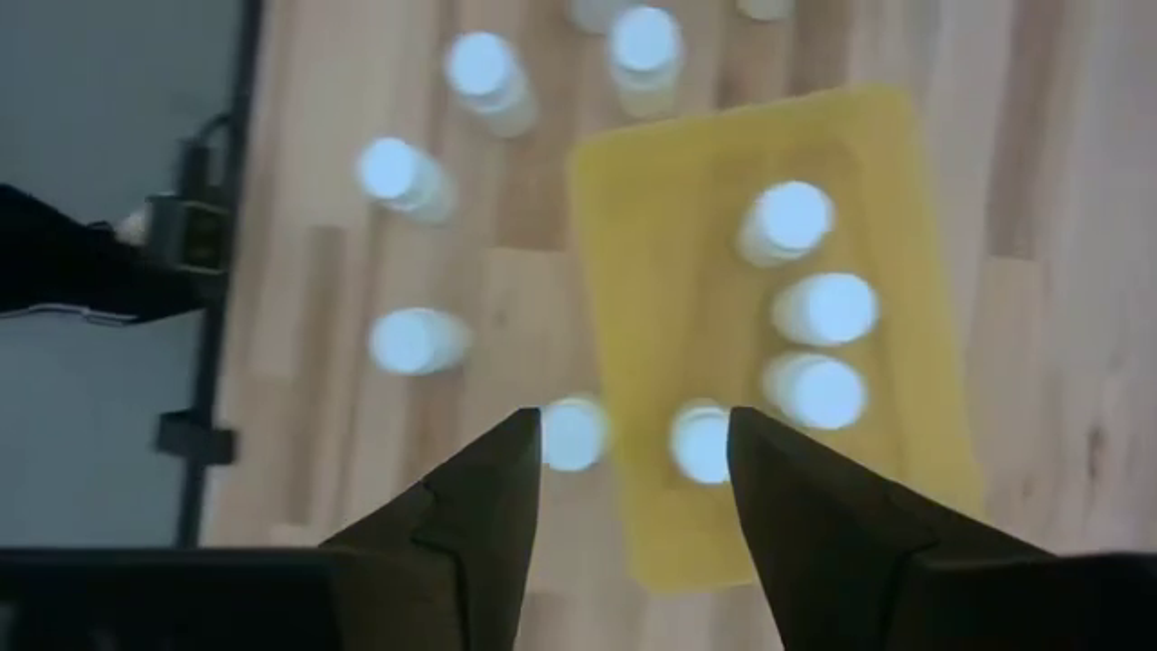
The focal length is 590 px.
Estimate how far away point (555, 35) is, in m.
0.39
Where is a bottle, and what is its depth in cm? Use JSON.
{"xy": [489, 82], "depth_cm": 32.5}
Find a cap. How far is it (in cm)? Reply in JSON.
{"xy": [644, 29], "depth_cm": 31.7}
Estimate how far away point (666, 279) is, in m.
0.38
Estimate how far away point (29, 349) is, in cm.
44.6
